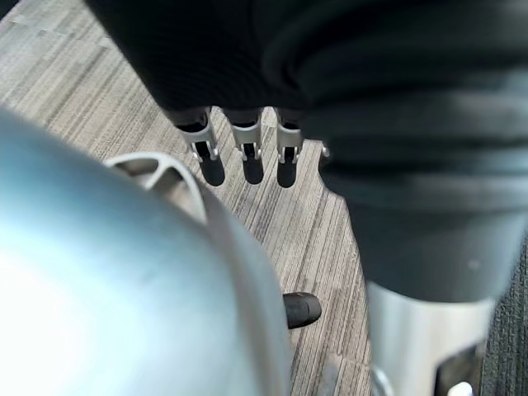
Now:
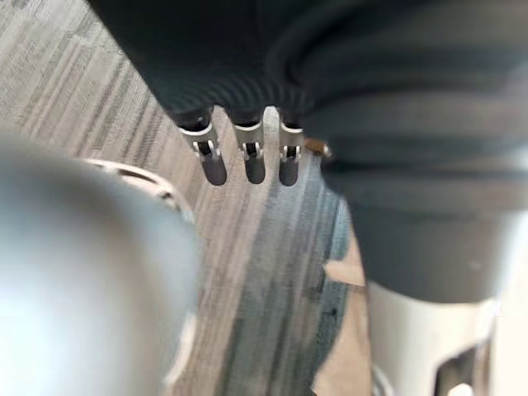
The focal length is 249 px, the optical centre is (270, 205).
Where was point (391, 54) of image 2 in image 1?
on the gripper
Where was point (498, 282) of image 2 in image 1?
on the gripper
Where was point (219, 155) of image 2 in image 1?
on the gripper
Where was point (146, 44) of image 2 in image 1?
on the gripper
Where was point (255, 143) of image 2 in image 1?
on the gripper
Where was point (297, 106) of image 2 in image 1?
on the gripper
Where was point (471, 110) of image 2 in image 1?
moved
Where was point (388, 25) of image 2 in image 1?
on the gripper
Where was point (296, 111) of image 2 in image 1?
on the gripper
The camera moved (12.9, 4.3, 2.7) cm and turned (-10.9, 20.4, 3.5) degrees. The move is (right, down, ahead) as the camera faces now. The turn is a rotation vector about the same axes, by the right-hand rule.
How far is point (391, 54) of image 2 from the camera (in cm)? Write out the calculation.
In image 1: it moves with the camera, so can't triangulate
Depth by eye ≈ 4.6 cm
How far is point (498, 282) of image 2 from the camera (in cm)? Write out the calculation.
In image 1: it moves with the camera, so can't triangulate
Depth by eye ≈ 5.6 cm
